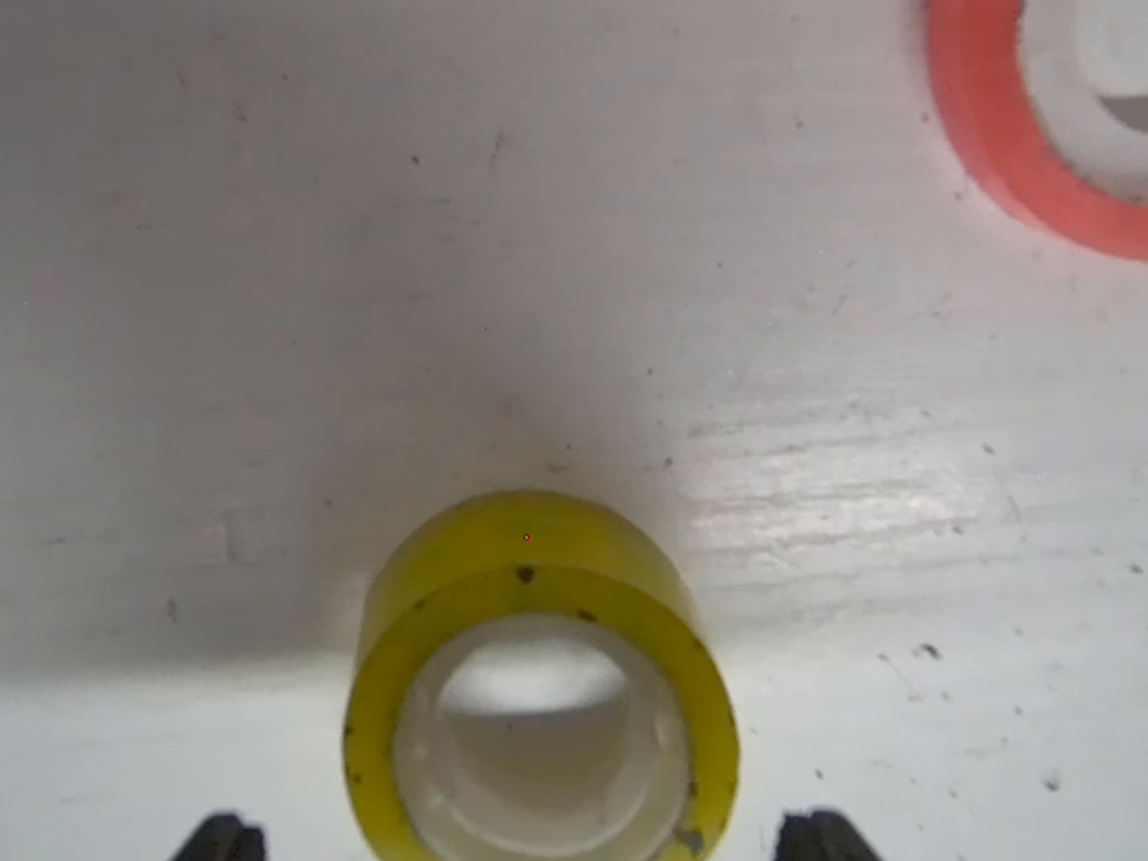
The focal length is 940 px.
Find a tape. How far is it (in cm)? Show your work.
Pixel: (501, 577)
Edges: (346, 715), (731, 715)
Size in pixels = 731 - 346 = 385 px
Physical size ~ 4.2 cm
Distance from the camera = focal length * physical size / size in pixels = 940 * 4.2 / 385 = 10.3 cm
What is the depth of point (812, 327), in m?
0.11
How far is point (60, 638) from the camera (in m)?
0.12
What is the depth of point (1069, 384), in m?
0.12
